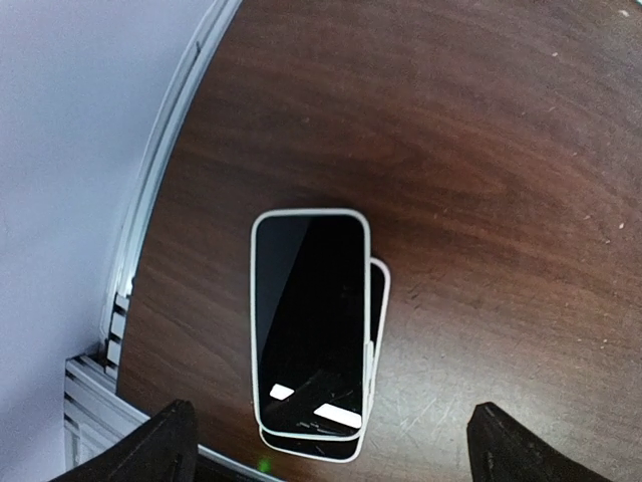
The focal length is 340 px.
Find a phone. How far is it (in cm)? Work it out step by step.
Location: (311, 253)
Edges: (251, 324), (369, 324)
Size in the image = 369 - 251 = 118 px
Physical size ≈ 7.5 cm
Distance = focal length · physical size / size in the image = 340 · 7.5 / 118 = 21.6 cm
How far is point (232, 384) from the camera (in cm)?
23.8
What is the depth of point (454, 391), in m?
0.218
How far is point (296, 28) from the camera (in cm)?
23.3
